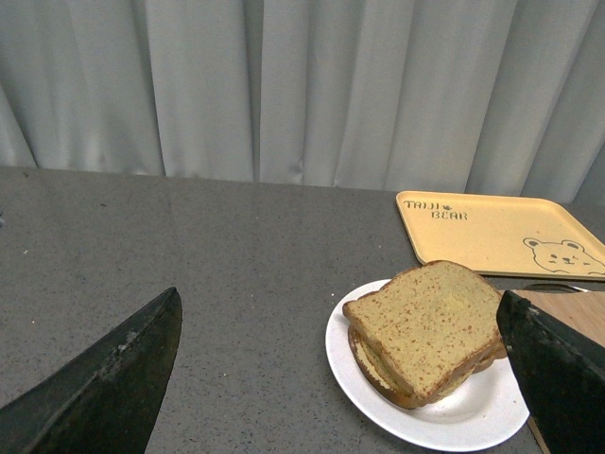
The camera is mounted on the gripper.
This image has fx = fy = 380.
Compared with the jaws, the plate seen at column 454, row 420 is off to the right.
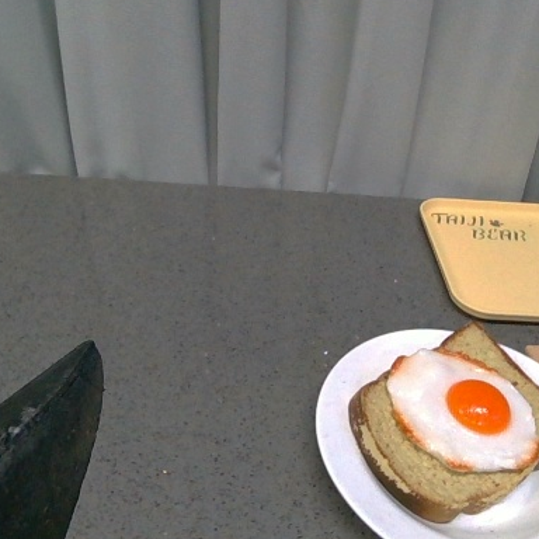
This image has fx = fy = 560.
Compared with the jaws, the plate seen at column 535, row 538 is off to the right.
